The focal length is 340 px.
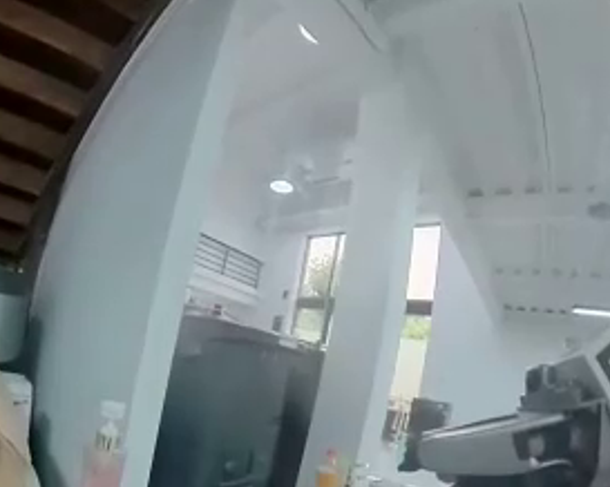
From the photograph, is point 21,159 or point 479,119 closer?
point 21,159

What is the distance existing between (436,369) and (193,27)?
5.61m

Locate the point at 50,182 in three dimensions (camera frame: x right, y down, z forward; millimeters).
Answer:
(-1468, -458, 1692)

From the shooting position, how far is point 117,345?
83.6 centimetres

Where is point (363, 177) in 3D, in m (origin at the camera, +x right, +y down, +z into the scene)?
(0.279, -0.318, 1.703)

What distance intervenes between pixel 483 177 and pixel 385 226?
5.989ft

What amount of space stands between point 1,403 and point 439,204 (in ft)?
9.99

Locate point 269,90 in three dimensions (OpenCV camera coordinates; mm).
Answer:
(-200, -1008, 2235)

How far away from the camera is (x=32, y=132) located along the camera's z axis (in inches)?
58.23

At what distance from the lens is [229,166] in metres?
2.76

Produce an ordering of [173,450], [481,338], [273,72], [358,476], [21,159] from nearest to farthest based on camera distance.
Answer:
[173,450] → [358,476] → [21,159] → [273,72] → [481,338]

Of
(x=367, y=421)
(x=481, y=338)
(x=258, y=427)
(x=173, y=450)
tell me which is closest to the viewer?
(x=173, y=450)

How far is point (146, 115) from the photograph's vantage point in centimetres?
134.2

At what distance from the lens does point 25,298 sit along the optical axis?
117.8 cm

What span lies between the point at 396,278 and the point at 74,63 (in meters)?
1.77

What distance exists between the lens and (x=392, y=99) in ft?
5.88

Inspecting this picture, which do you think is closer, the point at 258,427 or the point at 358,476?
the point at 358,476

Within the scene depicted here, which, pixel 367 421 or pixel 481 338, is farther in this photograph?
pixel 481 338

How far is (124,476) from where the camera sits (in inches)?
24.60

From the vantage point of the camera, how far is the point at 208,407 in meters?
0.95

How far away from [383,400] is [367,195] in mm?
921

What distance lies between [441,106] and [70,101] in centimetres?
214.7

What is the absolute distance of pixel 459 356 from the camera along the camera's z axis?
17.501ft
